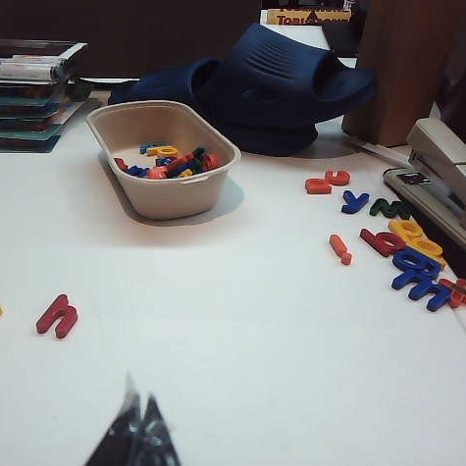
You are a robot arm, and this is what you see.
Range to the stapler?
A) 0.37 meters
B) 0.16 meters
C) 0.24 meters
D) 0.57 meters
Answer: A
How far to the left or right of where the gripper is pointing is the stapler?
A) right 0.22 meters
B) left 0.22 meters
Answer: A
